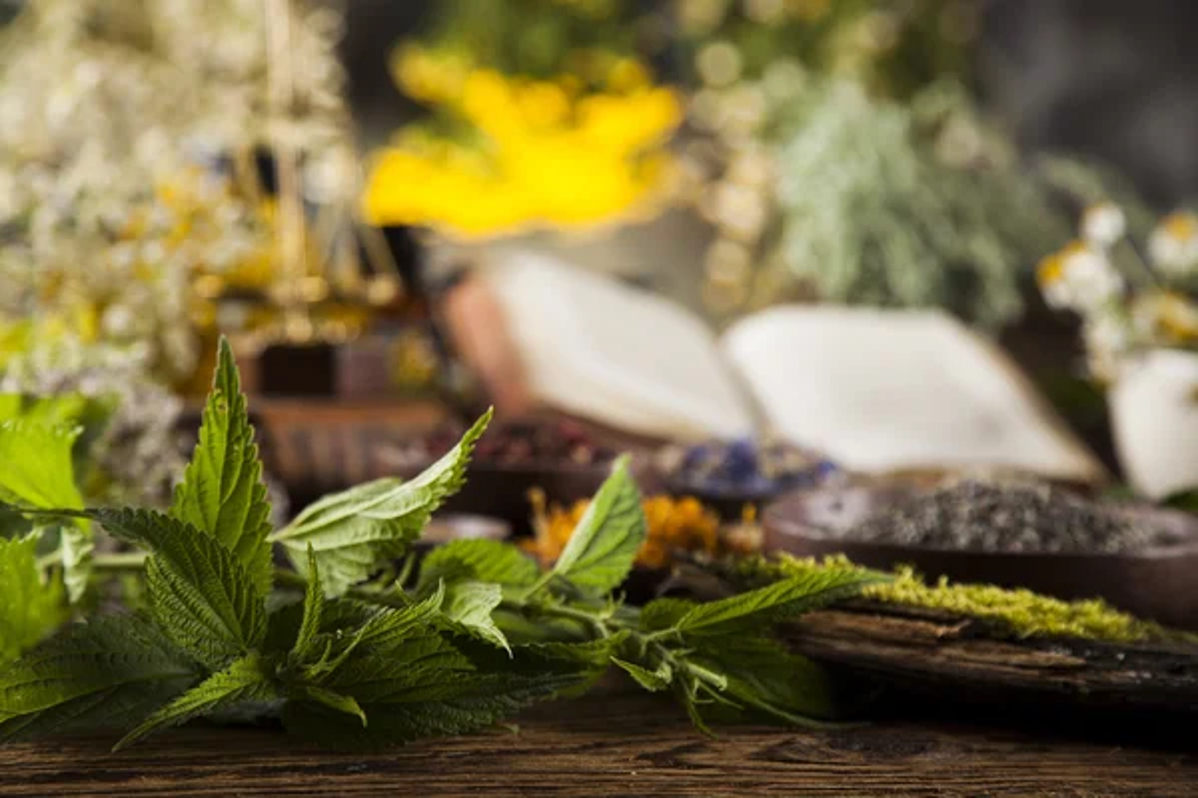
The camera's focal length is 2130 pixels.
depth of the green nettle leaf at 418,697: 19 in
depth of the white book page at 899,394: 39 in
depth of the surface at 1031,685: 19 in
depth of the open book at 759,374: 41 in
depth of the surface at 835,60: 57 in
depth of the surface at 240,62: 42 in
